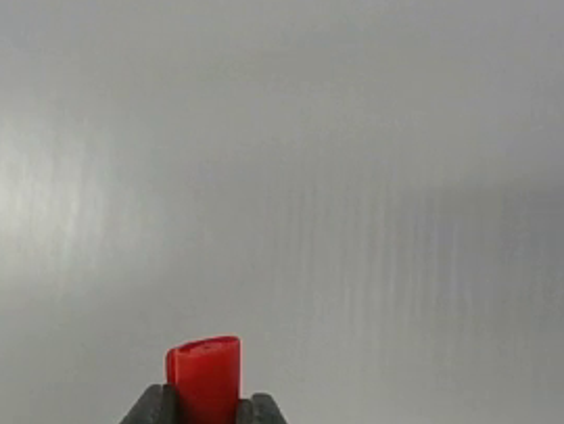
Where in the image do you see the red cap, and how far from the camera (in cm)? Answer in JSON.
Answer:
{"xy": [205, 383], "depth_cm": 13.9}

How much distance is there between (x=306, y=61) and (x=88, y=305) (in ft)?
0.37

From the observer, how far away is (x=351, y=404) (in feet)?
0.84

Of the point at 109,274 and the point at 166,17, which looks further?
the point at 166,17

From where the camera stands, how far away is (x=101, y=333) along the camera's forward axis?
0.28m

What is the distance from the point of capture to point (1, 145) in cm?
30.3

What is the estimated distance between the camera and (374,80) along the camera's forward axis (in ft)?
0.92

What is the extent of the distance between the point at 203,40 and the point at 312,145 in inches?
2.21

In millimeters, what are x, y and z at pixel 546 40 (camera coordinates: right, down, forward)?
(83, -53, 272)

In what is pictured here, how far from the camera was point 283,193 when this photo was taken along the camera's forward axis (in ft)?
0.91

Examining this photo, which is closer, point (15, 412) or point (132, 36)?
point (15, 412)

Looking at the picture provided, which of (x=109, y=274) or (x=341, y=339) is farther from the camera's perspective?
(x=109, y=274)

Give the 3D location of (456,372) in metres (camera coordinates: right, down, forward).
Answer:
(0.053, 0.050, 0.251)

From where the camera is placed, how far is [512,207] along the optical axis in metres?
0.26

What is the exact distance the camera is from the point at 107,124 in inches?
11.65

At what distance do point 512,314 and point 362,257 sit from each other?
0.163 feet

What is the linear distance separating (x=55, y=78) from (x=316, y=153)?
0.10 meters

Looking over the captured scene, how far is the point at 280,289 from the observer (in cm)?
26.9
